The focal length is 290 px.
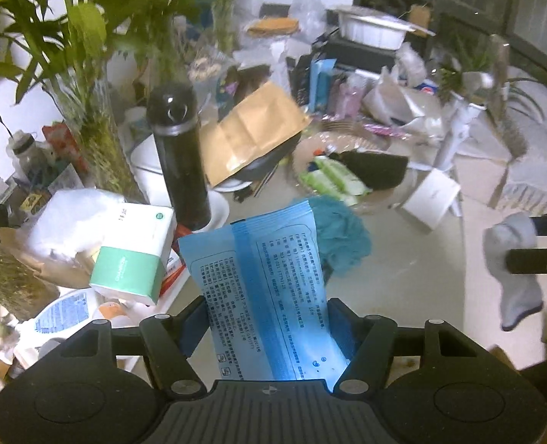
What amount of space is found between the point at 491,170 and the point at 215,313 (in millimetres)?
1455

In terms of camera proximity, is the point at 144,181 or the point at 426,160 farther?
the point at 426,160

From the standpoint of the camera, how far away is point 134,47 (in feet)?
0.951

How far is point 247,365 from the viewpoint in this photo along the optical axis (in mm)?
130

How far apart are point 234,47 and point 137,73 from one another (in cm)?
40.2

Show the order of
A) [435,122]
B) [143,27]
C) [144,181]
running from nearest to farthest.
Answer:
[143,27] < [144,181] < [435,122]

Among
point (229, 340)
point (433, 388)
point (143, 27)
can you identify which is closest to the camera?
point (433, 388)

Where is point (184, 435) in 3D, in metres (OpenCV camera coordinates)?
(-0.017, 0.041, 0.041)

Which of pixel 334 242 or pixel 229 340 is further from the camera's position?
pixel 334 242

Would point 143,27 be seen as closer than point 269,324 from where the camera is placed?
No

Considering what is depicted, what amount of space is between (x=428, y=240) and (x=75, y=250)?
60.4 centimetres

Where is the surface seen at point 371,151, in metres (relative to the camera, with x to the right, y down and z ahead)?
(0.212, -0.154, 0.579)

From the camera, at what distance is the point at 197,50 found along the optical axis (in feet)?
1.287

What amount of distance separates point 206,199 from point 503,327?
437mm

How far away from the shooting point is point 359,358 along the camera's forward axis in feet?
0.239

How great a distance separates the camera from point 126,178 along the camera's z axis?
0.439 metres

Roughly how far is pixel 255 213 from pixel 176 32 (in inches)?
16.03

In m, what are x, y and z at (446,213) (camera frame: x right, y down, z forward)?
(0.372, -0.024, 0.532)

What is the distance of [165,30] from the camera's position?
16.80 inches

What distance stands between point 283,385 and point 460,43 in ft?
5.840

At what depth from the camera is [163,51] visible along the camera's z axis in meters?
0.451

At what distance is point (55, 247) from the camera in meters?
0.336

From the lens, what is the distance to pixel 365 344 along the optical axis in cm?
8.2
